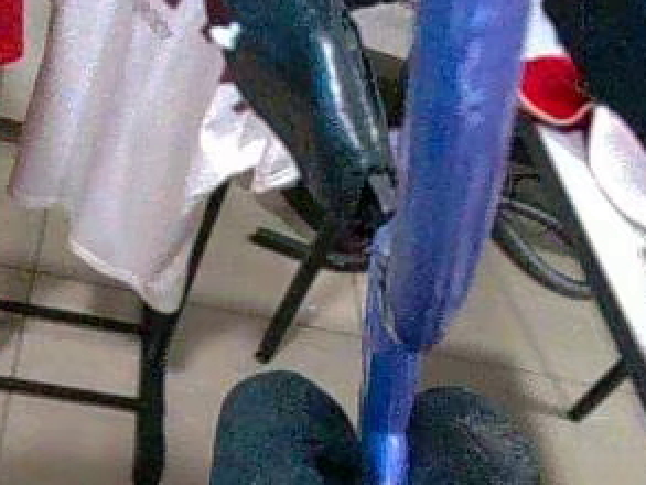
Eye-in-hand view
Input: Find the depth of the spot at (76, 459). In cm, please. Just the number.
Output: 101.1
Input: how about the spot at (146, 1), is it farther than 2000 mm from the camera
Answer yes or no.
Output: no
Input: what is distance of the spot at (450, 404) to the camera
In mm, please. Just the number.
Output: 83
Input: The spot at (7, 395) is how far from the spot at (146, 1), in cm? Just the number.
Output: 49.5
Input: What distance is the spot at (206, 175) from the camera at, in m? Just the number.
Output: 0.844
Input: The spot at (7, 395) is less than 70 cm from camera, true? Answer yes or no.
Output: no
